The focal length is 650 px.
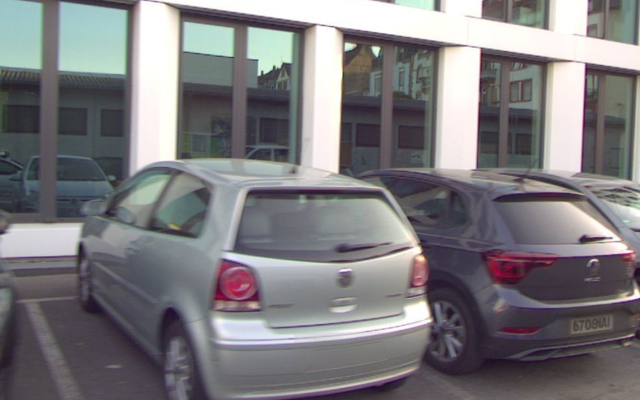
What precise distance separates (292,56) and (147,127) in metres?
2.80

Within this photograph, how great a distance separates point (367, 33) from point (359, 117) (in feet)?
60.5

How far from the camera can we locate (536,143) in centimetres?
1288

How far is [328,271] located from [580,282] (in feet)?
7.25

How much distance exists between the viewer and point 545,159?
12830 mm

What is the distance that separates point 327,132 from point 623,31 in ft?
26.7

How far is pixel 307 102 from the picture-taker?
980cm

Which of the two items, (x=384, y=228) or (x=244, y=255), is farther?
(x=384, y=228)

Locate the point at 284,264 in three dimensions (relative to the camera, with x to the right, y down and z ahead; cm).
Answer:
(-20, 33, 352)

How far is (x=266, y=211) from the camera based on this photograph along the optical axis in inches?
159

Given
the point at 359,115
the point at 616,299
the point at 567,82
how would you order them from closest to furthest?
the point at 616,299, the point at 567,82, the point at 359,115

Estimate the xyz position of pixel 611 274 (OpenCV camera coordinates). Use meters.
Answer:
(2.19, 0.54, 5.09)

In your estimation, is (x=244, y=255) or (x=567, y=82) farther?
(x=567, y=82)

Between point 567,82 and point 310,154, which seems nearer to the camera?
point 310,154

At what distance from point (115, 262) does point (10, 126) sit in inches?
835

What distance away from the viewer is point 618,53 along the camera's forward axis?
1342 centimetres

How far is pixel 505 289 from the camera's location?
15.0 ft

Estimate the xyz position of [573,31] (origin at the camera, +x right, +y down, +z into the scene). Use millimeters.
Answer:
(4830, -3105, 12693)

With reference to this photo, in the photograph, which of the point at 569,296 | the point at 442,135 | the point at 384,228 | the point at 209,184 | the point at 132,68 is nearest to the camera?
the point at 209,184

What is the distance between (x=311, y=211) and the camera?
14.1ft

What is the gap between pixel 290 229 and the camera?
371 cm

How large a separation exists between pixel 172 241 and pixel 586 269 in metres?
3.08

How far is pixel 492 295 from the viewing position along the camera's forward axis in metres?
4.58
